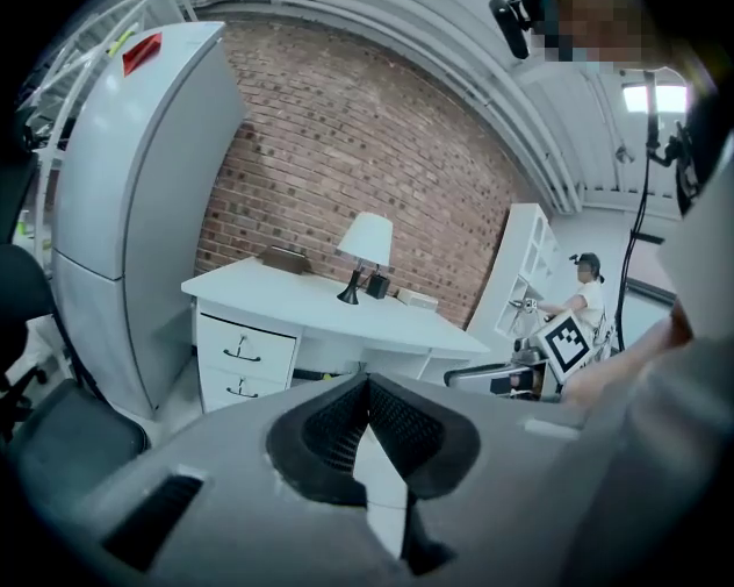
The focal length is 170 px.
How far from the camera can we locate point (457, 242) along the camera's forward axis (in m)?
1.259

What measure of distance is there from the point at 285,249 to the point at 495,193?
178.5 cm

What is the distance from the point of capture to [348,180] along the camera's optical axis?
2.927ft

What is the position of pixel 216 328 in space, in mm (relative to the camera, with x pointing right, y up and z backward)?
(-430, -102, -408)

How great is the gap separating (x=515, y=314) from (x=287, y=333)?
1.851m

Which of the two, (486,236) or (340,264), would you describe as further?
(486,236)

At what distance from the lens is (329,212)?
3.013 ft

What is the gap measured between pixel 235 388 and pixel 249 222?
2.622 feet

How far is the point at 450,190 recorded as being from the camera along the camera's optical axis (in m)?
1.101

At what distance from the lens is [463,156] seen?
104.9 centimetres

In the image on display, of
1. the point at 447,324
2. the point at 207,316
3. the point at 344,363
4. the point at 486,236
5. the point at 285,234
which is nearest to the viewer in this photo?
the point at 207,316

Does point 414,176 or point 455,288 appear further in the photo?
point 455,288

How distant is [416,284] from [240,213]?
3.923 feet

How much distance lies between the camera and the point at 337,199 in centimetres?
90.8

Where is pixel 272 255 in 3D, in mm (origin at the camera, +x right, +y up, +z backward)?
(-463, 186, -785)

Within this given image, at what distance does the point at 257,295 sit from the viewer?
467 mm

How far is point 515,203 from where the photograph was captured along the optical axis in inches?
49.25

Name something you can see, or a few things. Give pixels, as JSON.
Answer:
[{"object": "grey cabinet", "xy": [122, 226]}]
